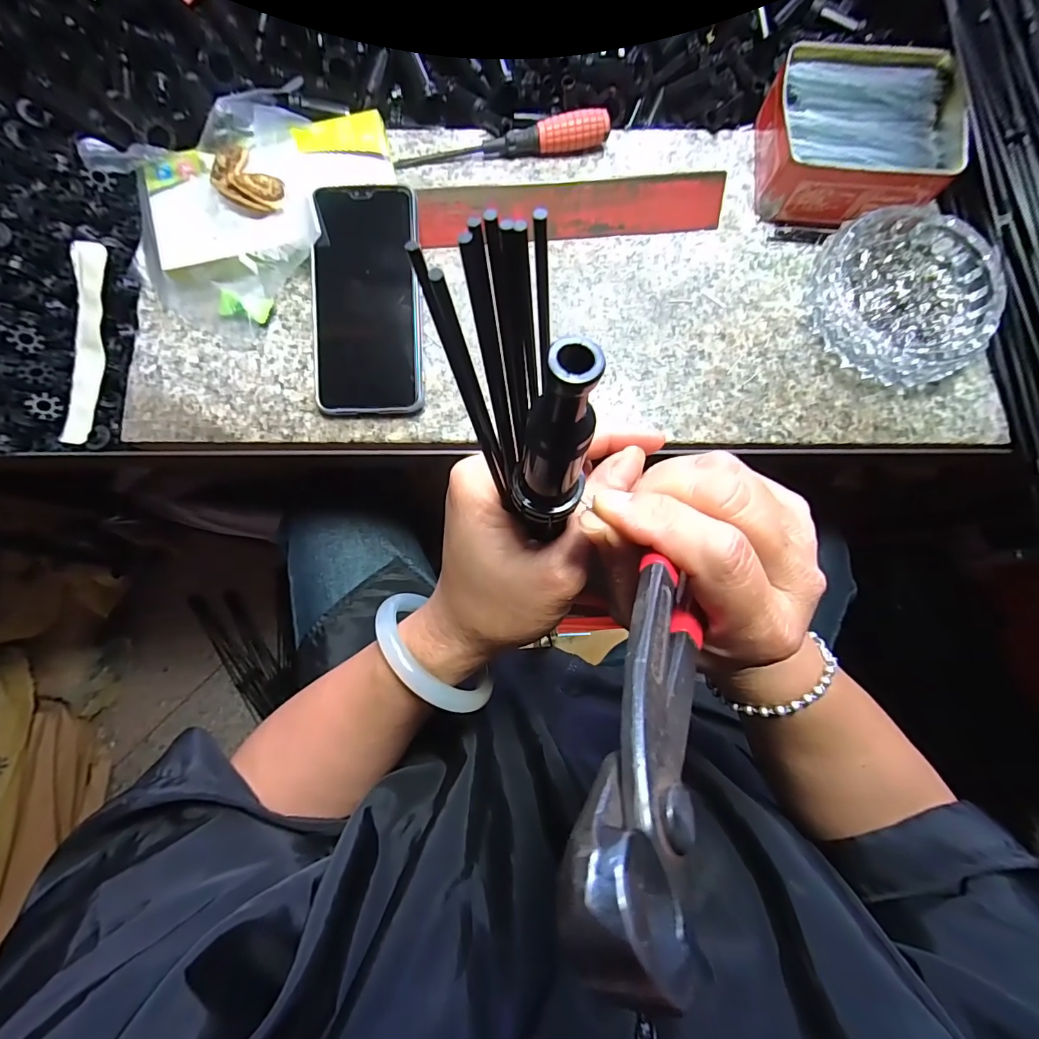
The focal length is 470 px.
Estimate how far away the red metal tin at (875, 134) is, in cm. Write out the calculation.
Opposite edges: (755, 134), (969, 134)
True size ≈ 15.5 cm
Apparent size = 969 - 755 = 214 px
Depth = focal length * true size / apparent size = 470 * 15.5 / 214 = 34.0 cm
